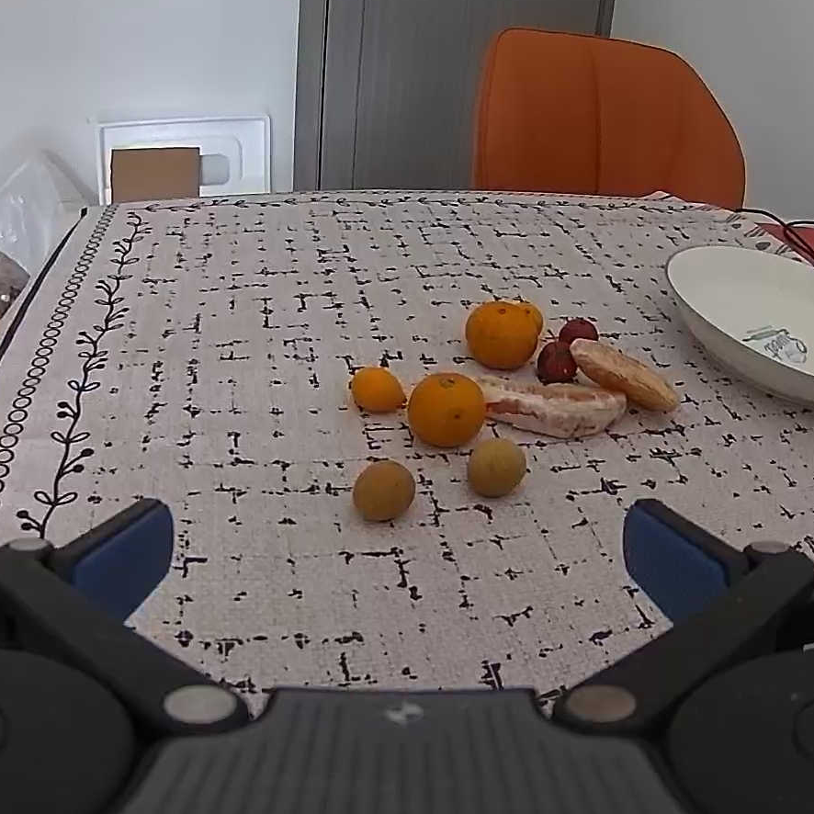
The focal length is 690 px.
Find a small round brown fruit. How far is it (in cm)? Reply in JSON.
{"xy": [386, 485], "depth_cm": 28.9}
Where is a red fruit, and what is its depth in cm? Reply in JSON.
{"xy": [554, 365], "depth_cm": 39.3}
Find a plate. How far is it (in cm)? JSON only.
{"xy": [774, 320], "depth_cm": 48.2}
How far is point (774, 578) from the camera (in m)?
0.080
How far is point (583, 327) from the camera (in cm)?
42.0
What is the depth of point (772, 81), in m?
1.206
